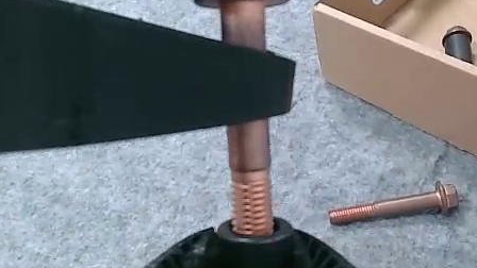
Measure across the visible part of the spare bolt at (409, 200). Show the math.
True span ~ 7.0 cm
Edges: (331, 209), (458, 195)
Apparent span = sqrt((458 - 331)**2 + (209 - 195)**2) = 128 px
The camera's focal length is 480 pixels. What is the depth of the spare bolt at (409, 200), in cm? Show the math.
Depth = focal length * true span / apparent span = 480 * 7.0 / 128 = 26.2 cm
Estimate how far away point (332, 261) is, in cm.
11.6
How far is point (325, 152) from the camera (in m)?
0.31
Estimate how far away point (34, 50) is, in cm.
7.1
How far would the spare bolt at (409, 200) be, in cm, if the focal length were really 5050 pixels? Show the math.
Depth = focal length * true span / apparent span = 5050 * 7.0 / 128 = 276.2 cm
